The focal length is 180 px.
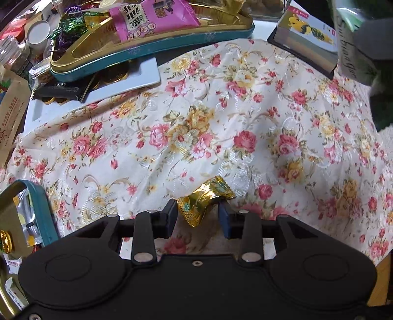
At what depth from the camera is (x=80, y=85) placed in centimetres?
18.4

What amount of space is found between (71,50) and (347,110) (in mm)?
391

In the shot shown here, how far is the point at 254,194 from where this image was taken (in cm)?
17.5

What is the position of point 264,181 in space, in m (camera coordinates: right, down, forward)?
(0.069, 0.022, 0.180)

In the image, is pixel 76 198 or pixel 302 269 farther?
pixel 76 198

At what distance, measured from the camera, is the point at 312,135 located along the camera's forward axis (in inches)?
7.65

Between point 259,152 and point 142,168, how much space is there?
0.401 ft

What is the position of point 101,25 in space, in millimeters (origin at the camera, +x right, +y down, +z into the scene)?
(-125, -173, 163)

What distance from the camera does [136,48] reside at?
0.178 m

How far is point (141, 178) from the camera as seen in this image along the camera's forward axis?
0.585 feet

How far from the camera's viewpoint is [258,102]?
19.5 cm

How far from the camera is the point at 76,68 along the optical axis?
15.9cm

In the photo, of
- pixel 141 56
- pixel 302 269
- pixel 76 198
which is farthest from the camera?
pixel 141 56

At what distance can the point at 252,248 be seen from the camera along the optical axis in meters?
0.065

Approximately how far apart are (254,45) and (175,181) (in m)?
0.213

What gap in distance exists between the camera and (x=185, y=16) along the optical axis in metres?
0.185

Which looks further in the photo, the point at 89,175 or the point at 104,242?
the point at 89,175

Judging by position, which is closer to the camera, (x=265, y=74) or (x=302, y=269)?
(x=302, y=269)

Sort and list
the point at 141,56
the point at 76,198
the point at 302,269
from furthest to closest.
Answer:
1. the point at 141,56
2. the point at 76,198
3. the point at 302,269

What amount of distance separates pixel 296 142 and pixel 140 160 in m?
0.174

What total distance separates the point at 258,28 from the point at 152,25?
7.71 inches

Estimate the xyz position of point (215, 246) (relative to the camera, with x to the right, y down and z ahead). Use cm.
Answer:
(1.7, 8.2, 16.0)

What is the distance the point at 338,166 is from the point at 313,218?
7.8 cm
